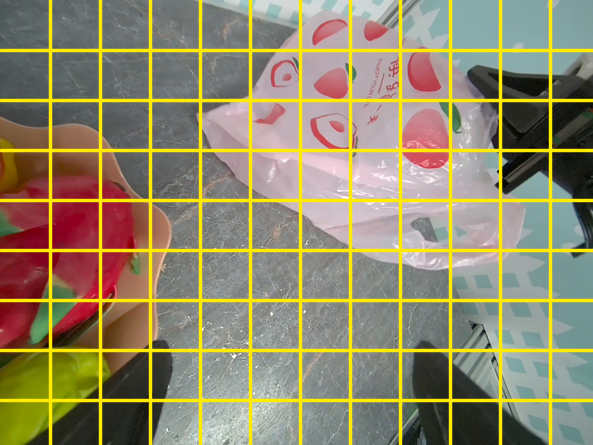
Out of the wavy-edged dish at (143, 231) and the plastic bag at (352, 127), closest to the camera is the wavy-edged dish.
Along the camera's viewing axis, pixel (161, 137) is 305mm out.
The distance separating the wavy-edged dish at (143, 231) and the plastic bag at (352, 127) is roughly 225mm.
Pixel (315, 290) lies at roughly 378mm from the camera.
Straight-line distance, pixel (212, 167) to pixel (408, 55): 262mm.
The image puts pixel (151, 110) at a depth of 306mm.
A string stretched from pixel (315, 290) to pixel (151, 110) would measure 320mm.
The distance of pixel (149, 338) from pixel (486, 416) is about 216mm.
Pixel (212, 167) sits 334mm from the camera.
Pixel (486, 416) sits 64mm from the camera.
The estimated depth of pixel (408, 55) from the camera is 264mm.
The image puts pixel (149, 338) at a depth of 198mm.
